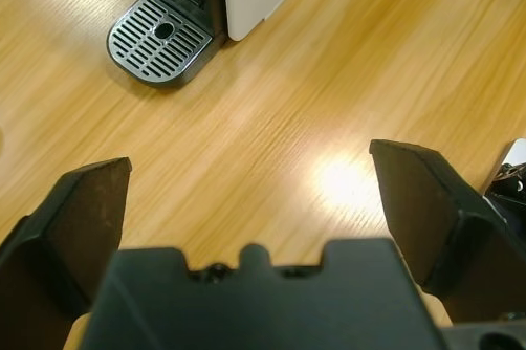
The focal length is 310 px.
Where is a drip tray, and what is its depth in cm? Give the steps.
Position in the image: (154, 43)
Edges: (120, 18), (195, 72)
Size in pixels = √((195 - 120)² + (72 - 18)²) = 92 px
True size ≈ 8.7 cm
Depth = focal length × true size / size in pixels = 310 × 8.7 / 92 = 29.3 cm
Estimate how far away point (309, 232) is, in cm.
27.9
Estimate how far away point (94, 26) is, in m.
0.322
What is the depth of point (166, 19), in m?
0.295
